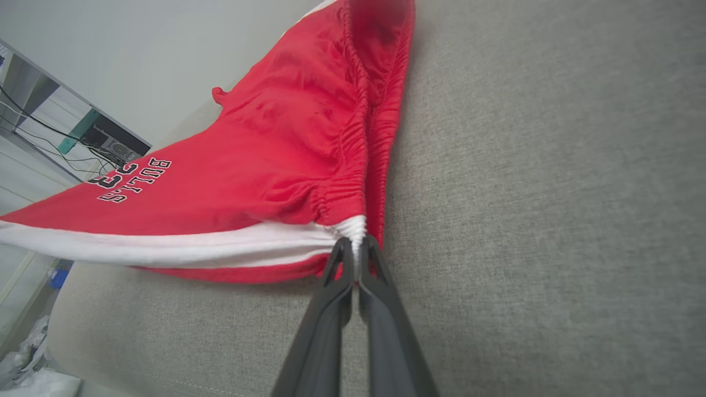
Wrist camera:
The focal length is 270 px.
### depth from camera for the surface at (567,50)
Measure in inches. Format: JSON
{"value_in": 5.2}

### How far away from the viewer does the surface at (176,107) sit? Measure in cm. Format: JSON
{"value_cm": 91.2}

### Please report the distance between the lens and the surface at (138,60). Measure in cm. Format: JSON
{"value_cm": 77.6}

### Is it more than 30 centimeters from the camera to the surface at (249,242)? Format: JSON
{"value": false}

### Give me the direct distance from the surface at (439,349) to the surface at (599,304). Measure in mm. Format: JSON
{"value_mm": 55}

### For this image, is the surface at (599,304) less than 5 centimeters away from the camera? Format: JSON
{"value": false}

